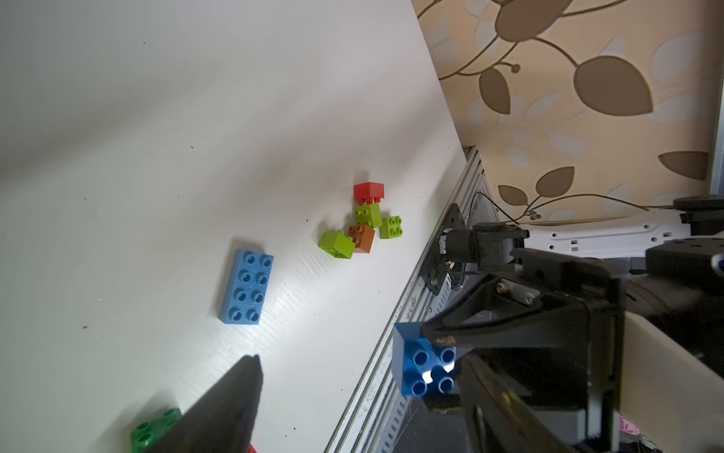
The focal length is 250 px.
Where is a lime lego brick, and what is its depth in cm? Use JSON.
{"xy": [335, 242], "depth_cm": 29.8}
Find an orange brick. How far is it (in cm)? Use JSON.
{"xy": [360, 233], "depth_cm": 33.3}
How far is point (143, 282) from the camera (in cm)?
20.0
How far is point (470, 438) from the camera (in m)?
0.088
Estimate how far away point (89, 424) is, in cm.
17.7
